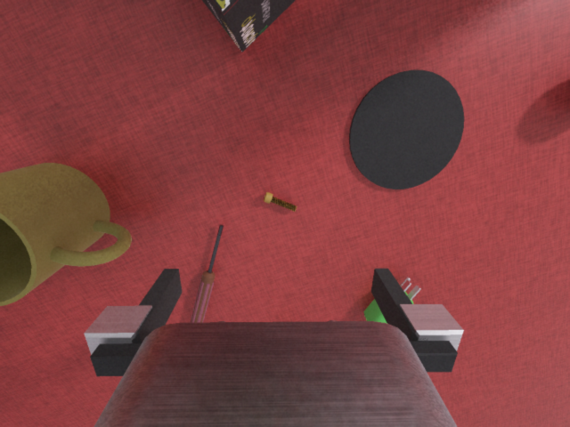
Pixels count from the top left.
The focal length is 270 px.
Input: From where this photo was taken, how far away is the screwdriver near (206, 286) (cm)? Tell me briefly.
Output: Estimated at 27 centimetres.
Input: i need the depth for the mug near (51, 226)
Answer in cm. Tell me briefly.
Output: Approximately 18 centimetres.
Input: How far does the coaster near (406, 129) sit from the mug near (51, 226) (cm)? Tell me briefly.
Output: Approximately 28 centimetres.
Input: I'm wondering how far pixel (199, 68) is from the screwdriver near (206, 286). Answer in cm. Tell me briefly.
Output: It's about 19 centimetres.
Input: For pixel (190, 12) and the coaster near (406, 129), which is farther from the camera? Tell me briefly.
Output: The coaster near (406, 129) is more distant.
Input: Looking at this photo, is pixel (489, 318) or pixel (547, 14) farther from where the picture was taken? Tell me briefly.
Output: pixel (489, 318)
Input: Tell me how far into the scene the bolt near (279, 202) sits, measured from the camera. Answer in cm. Tell me briefly.
Output: The depth is 25 centimetres.
